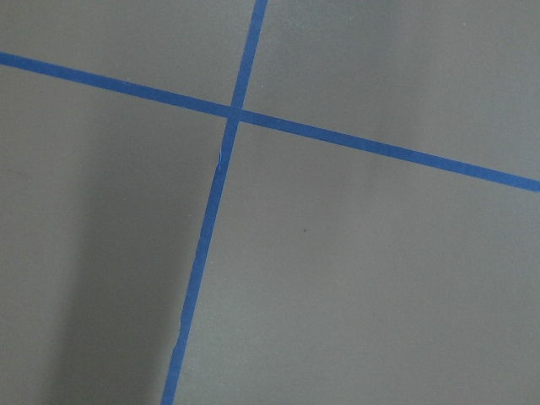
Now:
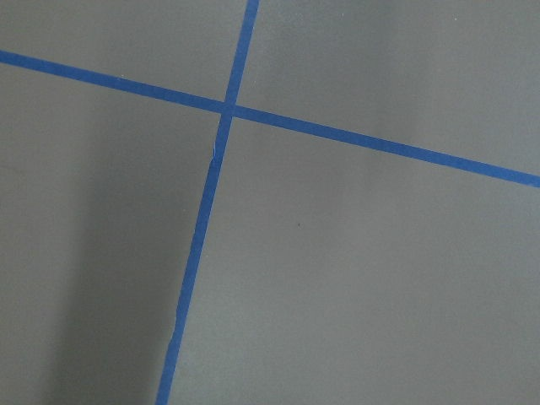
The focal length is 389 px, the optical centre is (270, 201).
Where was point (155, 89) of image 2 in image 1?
[161, 92]
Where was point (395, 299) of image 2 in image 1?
[401, 305]
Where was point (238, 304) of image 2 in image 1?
[243, 310]
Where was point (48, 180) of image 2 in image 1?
[52, 185]
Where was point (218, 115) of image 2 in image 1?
[225, 119]
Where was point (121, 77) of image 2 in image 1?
[127, 80]
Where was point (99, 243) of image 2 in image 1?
[103, 248]
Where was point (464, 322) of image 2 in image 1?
[470, 329]
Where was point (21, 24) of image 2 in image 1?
[25, 27]
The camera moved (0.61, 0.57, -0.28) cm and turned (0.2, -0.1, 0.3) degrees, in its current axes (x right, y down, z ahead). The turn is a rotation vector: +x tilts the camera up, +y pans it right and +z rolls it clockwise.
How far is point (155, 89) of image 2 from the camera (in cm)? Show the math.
In image 1: (161, 92)
Lens distortion: small
With the camera's turn undone = (161, 92) rotated by (-0.2, 0.1, -0.3) degrees = (161, 94)
Shift in x = 161 − 155 = 6 px, too small to triangulate
Estimated depth ≈ 33.7 cm
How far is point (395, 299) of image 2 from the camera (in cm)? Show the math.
In image 1: (401, 305)
Lens distortion: small
With the camera's turn undone = (401, 305) rotated by (-0.2, 0.1, -0.3) degrees = (402, 306)
Shift in x = 402 − 395 = 7 px, too small to triangulate
Estimated depth ≈ 35.1 cm
